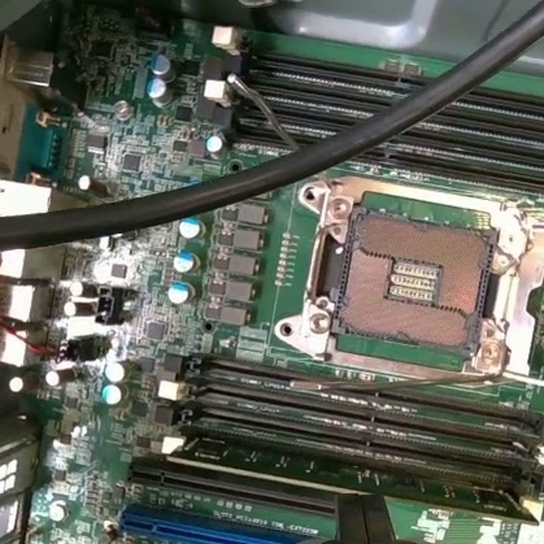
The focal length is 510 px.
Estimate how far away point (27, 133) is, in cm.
20.1
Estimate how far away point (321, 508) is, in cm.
20.7
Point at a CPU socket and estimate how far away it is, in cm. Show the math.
Position in the image: (392, 278)
Opposite edges: (312, 264), (526, 302)
Size in the image = √((526 - 312)² + (302 - 264)²) = 217 px
True size ≈ 8.6 cm
Distance from the camera = focal length × true size / size in the image = 510 × 8.6 / 217 = 20.2 cm
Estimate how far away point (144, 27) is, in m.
0.211
